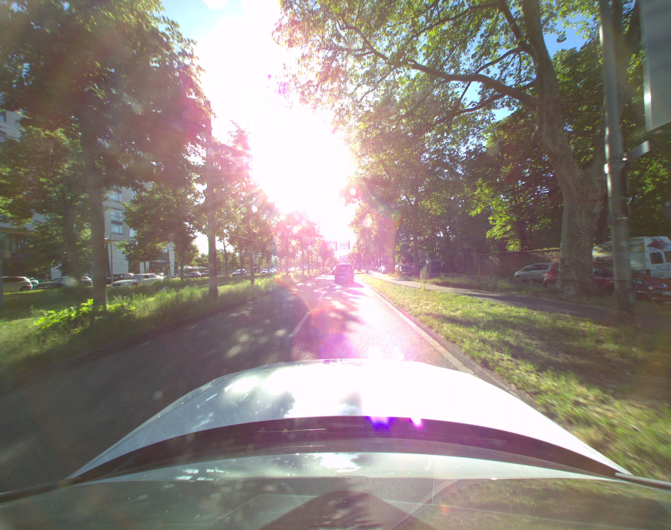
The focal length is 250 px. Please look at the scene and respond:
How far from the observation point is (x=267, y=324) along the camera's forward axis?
267 inches

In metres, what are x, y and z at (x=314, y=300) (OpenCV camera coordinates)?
(-1.16, 1.64, 11.19)

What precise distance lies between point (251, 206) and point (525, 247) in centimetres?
2656

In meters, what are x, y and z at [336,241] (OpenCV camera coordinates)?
(-0.94, -5.53, 63.03)

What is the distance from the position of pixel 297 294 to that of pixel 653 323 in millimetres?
12533

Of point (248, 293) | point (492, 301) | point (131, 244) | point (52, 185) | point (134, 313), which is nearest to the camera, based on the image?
point (134, 313)

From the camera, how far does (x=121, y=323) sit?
5.16 metres

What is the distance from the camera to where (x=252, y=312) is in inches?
341

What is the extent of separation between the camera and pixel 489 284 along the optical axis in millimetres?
11324

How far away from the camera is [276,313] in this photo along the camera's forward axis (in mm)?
8487

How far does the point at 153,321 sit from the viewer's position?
20.3ft

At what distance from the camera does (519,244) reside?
27.8 metres

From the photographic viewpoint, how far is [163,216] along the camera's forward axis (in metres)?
24.4

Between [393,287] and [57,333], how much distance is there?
12.7 m

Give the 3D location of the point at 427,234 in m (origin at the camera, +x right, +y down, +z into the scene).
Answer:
(19.43, -6.26, 55.64)

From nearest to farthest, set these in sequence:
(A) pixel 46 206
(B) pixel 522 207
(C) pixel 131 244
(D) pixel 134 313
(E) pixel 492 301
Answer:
(D) pixel 134 313, (E) pixel 492 301, (A) pixel 46 206, (B) pixel 522 207, (C) pixel 131 244

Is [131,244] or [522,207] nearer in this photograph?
[522,207]

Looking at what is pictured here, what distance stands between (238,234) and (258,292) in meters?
26.2

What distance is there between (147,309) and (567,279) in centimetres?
1398

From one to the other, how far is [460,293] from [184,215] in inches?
1010

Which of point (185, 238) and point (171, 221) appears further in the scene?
point (185, 238)

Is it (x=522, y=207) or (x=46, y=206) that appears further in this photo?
(x=522, y=207)

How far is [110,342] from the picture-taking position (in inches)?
188
